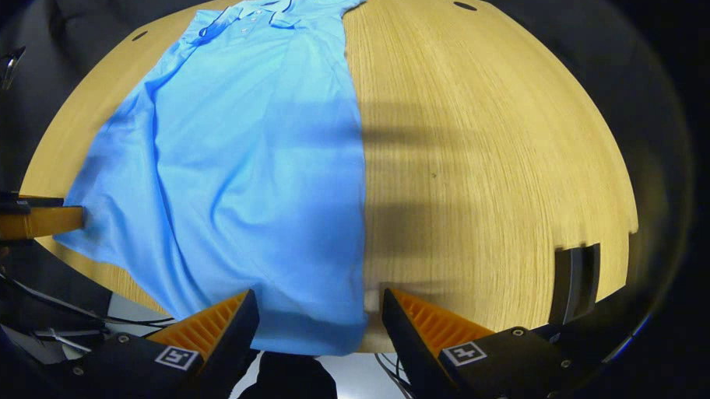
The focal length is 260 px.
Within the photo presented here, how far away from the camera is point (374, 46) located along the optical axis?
236mm

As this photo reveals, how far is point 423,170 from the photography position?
0.172 m

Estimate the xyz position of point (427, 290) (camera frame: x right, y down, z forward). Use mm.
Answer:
(46, 63, 141)

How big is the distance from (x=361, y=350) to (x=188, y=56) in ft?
1.341

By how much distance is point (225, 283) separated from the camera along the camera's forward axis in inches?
5.36

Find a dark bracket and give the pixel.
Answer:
(574,280)

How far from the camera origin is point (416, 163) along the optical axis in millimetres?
174

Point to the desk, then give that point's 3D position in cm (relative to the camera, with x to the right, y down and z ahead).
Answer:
[498,152], at (12.2, -4.2, 18.1)

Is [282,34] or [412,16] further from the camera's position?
[412,16]

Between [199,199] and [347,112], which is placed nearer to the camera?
[199,199]

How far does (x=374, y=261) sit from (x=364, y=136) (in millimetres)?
102

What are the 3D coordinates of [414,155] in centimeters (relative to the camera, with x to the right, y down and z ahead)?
(4.4, -3.6, 17.7)

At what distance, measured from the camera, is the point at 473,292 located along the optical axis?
0.140 meters

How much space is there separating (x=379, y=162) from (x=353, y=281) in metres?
0.091

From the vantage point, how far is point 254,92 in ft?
0.644

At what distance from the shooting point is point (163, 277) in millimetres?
129

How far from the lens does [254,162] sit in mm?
167

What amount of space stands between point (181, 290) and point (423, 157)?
203mm

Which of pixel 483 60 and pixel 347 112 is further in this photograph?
pixel 483 60
